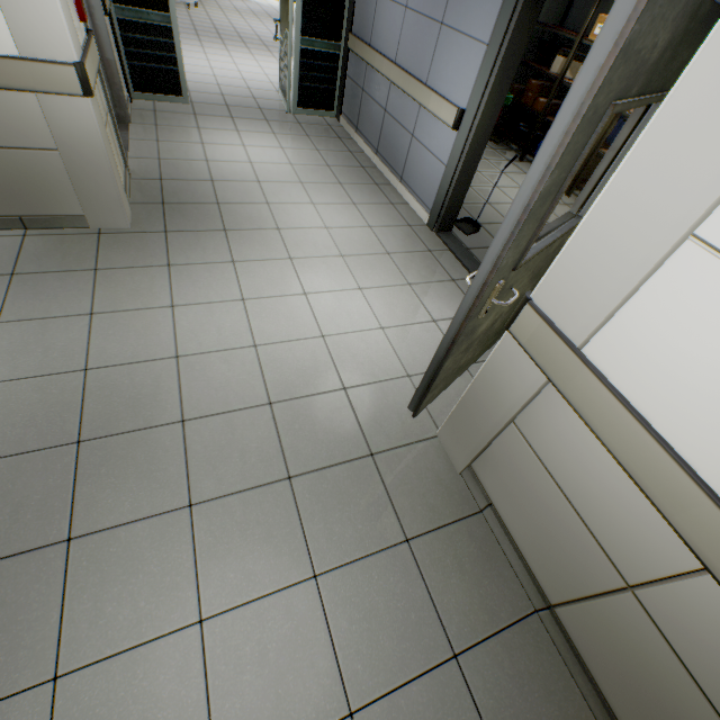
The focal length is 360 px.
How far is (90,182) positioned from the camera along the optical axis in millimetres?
2801

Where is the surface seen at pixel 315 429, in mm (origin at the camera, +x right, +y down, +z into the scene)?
(-272, 424, 2207)

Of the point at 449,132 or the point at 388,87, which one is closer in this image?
the point at 449,132

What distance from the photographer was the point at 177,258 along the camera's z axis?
3.01 m

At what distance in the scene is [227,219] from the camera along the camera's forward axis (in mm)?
3514

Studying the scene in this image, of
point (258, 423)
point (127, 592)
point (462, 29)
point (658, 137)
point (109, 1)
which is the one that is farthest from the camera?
point (109, 1)

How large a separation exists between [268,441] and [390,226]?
2.89 m

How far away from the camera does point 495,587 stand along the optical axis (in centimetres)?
181

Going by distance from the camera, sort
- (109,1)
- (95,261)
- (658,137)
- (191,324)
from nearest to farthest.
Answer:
(658,137)
(191,324)
(95,261)
(109,1)

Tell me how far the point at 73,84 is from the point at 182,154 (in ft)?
6.53

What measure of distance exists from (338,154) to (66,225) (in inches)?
137

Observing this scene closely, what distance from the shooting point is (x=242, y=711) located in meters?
1.37

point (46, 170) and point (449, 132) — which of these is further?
point (449, 132)

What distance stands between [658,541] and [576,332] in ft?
2.47

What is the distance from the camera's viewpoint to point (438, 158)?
3.86m

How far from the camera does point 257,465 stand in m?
2.00

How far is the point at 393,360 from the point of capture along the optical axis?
270cm

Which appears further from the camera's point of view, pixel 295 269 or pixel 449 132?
pixel 449 132

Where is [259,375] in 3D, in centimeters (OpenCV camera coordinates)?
(-67, 10, 239)

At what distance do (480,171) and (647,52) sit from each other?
510 centimetres

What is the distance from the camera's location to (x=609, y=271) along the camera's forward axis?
1190 mm

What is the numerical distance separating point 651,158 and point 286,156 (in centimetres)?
460

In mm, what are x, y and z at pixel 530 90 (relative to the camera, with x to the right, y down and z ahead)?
(2878, -4549, 6078)
